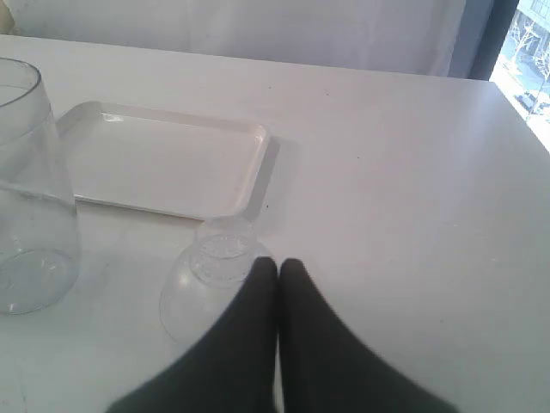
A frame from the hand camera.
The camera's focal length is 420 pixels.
What side-to-side motion aligns the claw with the tray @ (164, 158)? Answer: 11.7 cm left
Where is the measuring cup left-right relative to the gripper fingers, and how far? Answer: 15.2 cm left
How far in the gripper's pointing direction does the measuring cup lie beyond the fingertips? Answer: around 14.5 cm
What forward distance along the gripper's axis separates the fingertips from the tray? Answer: around 34.6 cm
